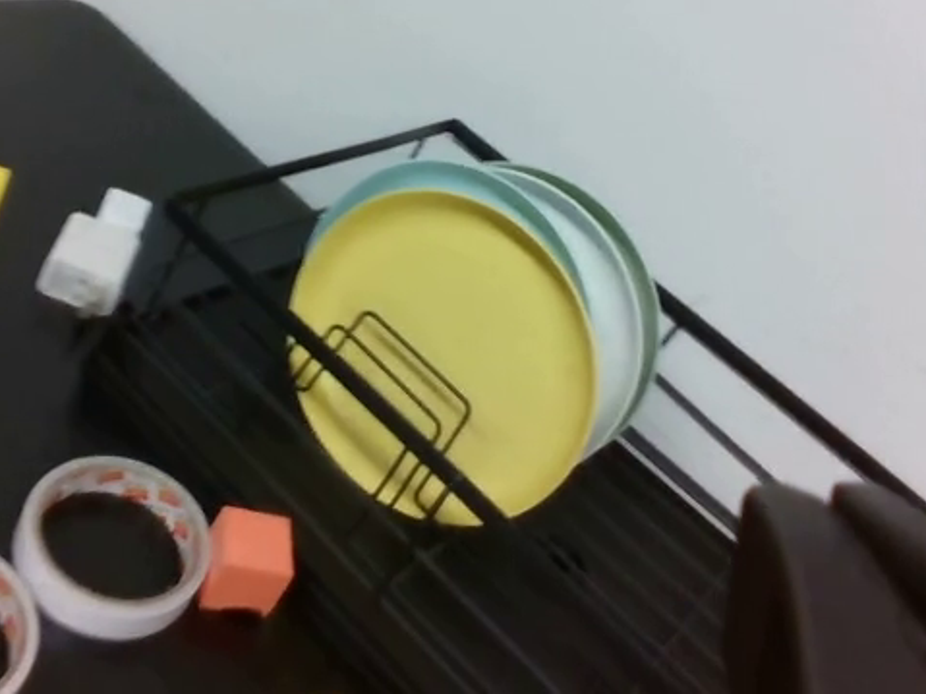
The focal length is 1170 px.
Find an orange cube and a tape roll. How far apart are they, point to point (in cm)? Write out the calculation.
Orange cube: pixel (250, 577), depth ~ 57.4 cm
Tape roll: pixel (91, 615), depth ~ 54.0 cm
Gap in the image plane ~ 7.0 cm
Depth gap = 57.4 - 54.0 = 3.4 cm
Straight-line distance = sqrt(gap in the image plane**2 + depth gap**2) = sqrt(7.0**2 + 3.4**2) = 7.8 cm
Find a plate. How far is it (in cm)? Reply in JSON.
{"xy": [430, 289], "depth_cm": 67.6}
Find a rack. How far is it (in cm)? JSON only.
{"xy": [225, 379], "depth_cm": 69.0}
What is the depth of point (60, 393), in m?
0.64
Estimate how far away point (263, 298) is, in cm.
58.9
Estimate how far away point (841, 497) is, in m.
0.11
